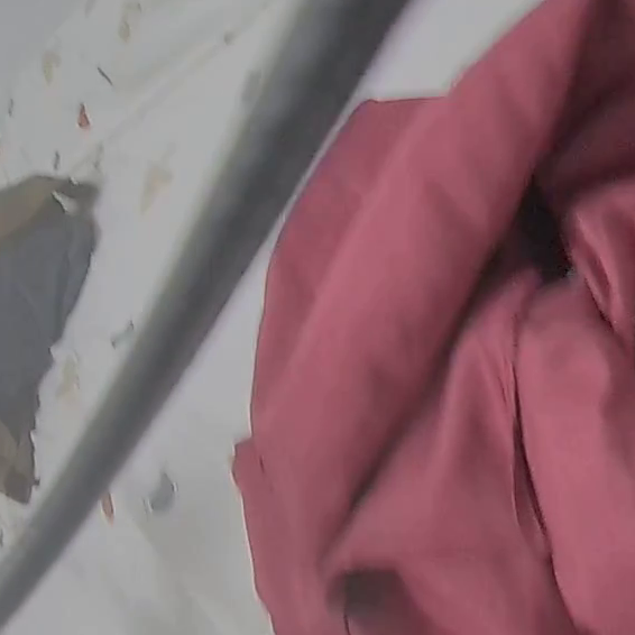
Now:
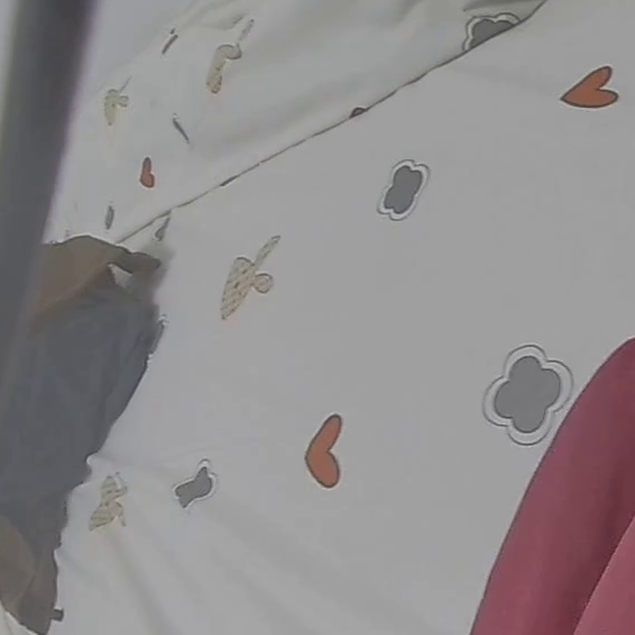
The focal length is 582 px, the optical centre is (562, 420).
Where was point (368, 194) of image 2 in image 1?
[233, 97]
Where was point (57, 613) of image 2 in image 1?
[36, 481]
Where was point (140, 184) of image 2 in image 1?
[78, 127]
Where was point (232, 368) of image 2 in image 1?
[148, 244]
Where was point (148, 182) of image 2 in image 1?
[84, 124]
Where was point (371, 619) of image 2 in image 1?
[223, 375]
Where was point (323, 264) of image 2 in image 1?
[203, 153]
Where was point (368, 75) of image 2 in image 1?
[232, 9]
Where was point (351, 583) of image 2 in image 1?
[213, 356]
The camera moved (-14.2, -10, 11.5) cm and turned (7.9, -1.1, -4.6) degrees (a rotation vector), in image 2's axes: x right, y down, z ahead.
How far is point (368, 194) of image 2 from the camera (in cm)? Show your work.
In image 1: (233, 97)
Lens distortion: too large to triangulate
Depth ~ 39.5 cm
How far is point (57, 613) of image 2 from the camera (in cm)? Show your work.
In image 1: (36, 481)
Lens distortion: too large to triangulate
Depth ~ 48.7 cm
